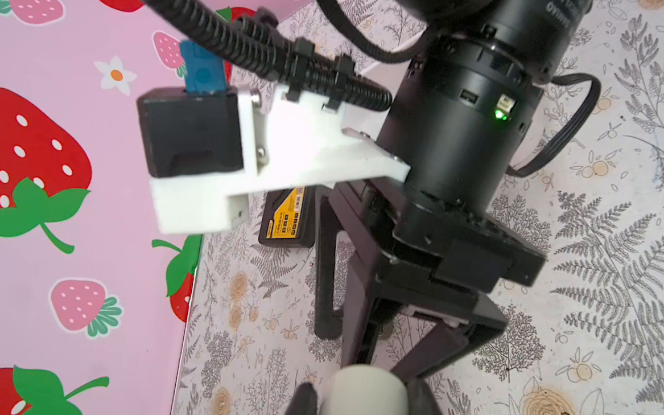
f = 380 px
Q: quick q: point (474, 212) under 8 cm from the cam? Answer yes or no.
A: No.
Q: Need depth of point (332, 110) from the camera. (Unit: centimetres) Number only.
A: 15.1
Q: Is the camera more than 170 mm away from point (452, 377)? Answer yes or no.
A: Yes.
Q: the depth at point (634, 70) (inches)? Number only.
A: 12.1
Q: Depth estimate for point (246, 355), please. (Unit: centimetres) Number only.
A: 54.0
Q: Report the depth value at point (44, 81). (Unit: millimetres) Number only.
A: 595
